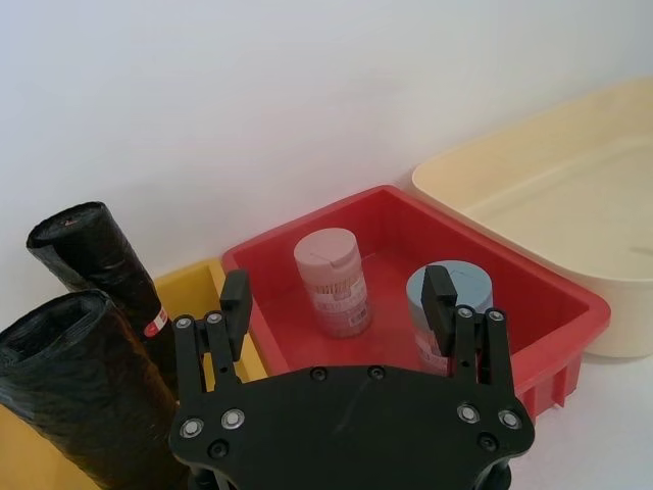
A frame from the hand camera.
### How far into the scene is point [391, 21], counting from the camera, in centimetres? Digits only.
36.8

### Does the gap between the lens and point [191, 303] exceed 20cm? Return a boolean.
true

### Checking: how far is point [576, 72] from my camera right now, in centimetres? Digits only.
49.0

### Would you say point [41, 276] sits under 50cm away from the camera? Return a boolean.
true

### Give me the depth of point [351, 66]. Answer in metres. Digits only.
0.365

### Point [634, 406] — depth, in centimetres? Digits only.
25.0

